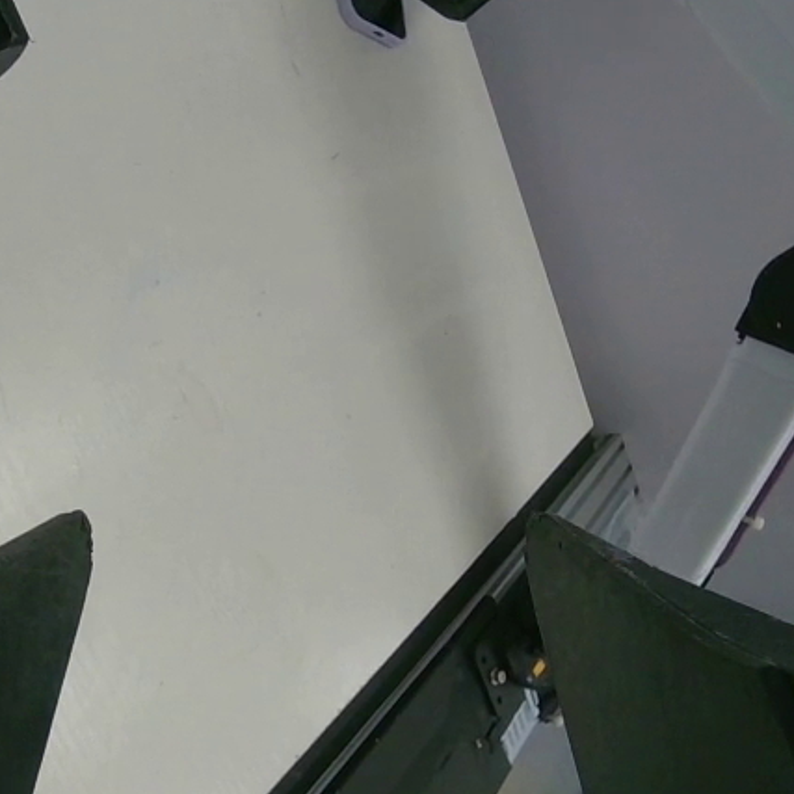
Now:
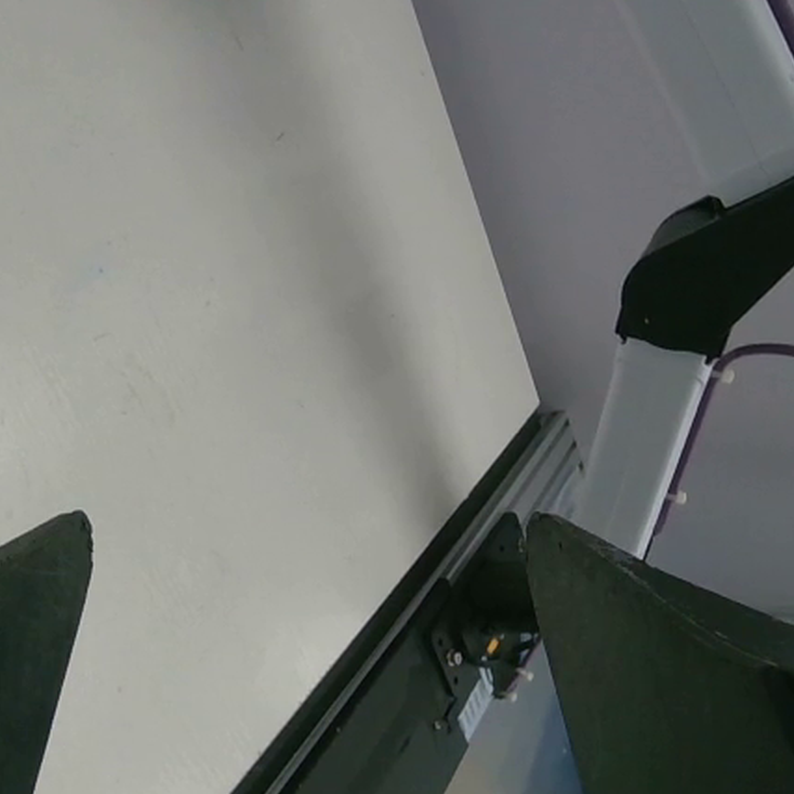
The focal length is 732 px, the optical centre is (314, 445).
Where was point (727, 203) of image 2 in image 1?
moved
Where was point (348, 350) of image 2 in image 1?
[398, 364]
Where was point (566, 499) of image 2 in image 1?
[619, 522]
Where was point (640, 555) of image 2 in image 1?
[691, 576]
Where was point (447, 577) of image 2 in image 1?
[492, 595]
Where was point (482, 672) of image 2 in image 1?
[527, 693]
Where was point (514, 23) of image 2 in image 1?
[574, 44]
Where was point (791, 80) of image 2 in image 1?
moved
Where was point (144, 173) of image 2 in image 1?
[202, 189]
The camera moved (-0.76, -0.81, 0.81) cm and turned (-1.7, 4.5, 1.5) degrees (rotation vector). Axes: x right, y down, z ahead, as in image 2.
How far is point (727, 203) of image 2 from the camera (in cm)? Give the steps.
In image 1: it moved, so can't triangulate
Depth by eye ≈ 39.0 cm
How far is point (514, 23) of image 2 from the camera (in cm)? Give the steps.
In image 1: (574, 44)
Lens distortion: small
Without the rotation = (574, 44) rotated by (1.7, -4.5, -1.5) degrees = (504, 19)
Parallax in x = 504 − 514 = -10 px
Pixels from centre = 504 − 314 = 190 px
Depth = (focal length × move right − pixels from centre × move ahead) ÷ parallax = (732 × (-0.76) − 190 × 0.81) ÷ (-10) = (-556.32 − 153.9) ÷ (-10) = -710.22 ÷ (-10) = 71.0 cm
